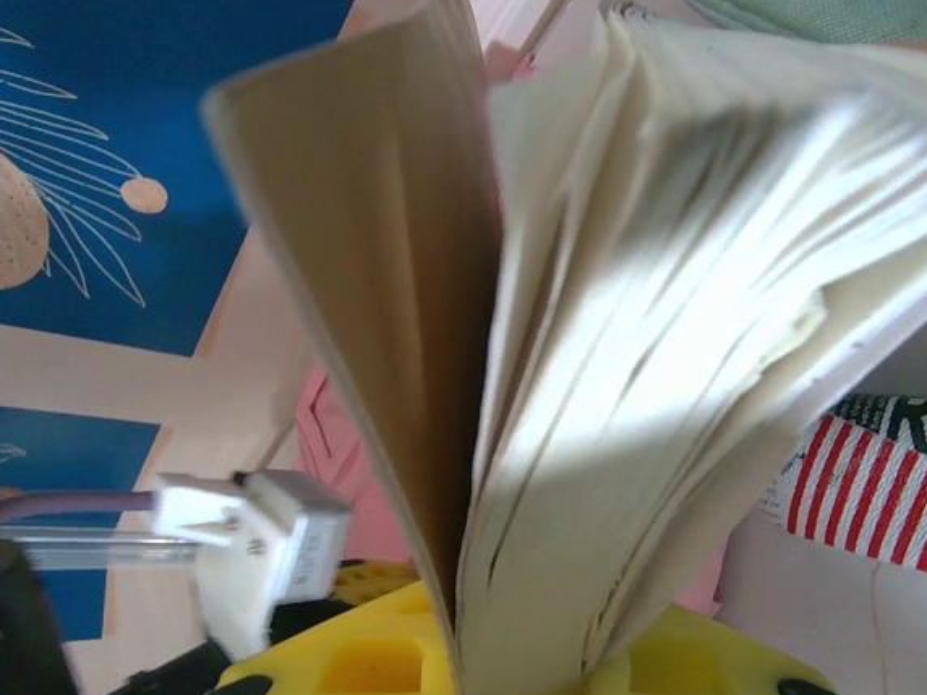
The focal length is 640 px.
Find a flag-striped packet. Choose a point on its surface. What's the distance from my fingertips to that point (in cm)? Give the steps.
Where the fingertips would meet: pixel (524, 608), depth ≈ 9.4 cm
Flag-striped packet: pixel (908, 496), depth ≈ 21.4 cm
Forward = object depth - fingertip depth = 21.4 - 9.4 = 12.0 cm
Right of the fingertips ≈ 13.2 cm
Down from the fingertips ≈ 0.6 cm
Distance = √(forward² + right² + down²) = √(12.0² + 13.2² + 0.6²) = 17.8 cm
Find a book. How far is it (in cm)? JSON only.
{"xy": [681, 316], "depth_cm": 5.4}
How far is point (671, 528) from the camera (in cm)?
6.2
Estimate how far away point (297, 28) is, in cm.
47.4
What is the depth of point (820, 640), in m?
0.258
